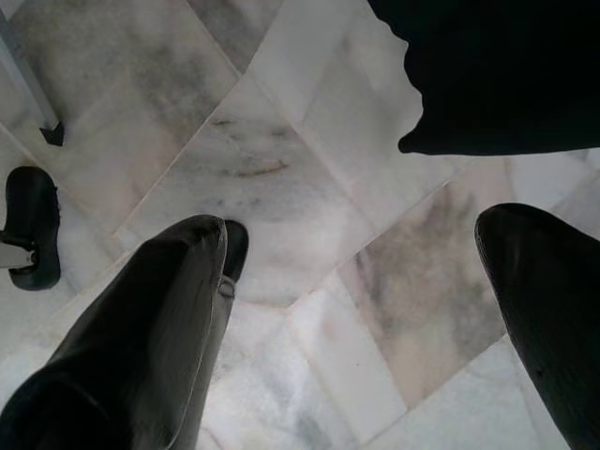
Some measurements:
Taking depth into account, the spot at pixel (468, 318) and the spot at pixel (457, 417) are 198 mm apart.
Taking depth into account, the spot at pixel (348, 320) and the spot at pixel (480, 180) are 342 mm apart.
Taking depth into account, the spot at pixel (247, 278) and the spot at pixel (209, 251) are 575 mm apart.
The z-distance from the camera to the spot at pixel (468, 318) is 702 mm.
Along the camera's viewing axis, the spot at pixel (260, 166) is 632 mm out.
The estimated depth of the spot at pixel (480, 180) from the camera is 675 mm.
